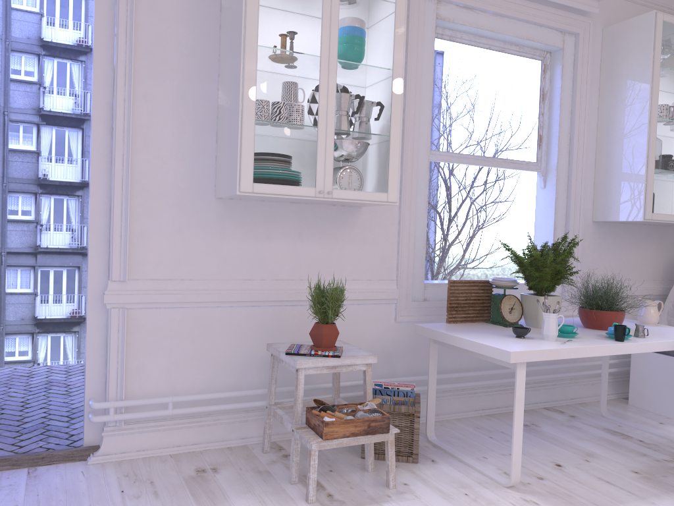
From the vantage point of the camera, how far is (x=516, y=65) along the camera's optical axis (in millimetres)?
3859

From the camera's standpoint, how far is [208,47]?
2.84 meters

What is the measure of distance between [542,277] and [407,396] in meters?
0.94

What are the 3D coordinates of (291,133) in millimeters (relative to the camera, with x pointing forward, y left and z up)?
(2627, 206, 538)

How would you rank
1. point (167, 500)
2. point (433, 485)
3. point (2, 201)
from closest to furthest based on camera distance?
1. point (167, 500)
2. point (433, 485)
3. point (2, 201)

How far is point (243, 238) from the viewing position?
9.72 ft

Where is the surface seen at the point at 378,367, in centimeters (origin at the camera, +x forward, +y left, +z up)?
(334, -24, -66)

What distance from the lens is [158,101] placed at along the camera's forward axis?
9.04 feet

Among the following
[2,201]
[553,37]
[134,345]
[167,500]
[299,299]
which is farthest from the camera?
[2,201]

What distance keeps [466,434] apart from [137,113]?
2.38m

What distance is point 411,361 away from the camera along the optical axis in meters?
3.43

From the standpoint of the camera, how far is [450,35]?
3606 mm

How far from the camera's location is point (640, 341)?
2.81 m

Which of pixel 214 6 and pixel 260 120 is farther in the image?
pixel 214 6

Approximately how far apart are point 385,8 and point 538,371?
8.16ft

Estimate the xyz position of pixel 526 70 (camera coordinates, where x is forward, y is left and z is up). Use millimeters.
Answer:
(3899, -1269, 1216)

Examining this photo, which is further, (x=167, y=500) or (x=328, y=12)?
(x=328, y=12)

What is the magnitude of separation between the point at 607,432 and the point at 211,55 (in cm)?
299

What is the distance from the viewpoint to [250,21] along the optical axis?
99.3 inches

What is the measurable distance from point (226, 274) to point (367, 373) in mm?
866

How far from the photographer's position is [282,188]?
2621 millimetres

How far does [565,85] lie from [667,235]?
1.45 m

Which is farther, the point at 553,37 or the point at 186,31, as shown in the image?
the point at 553,37
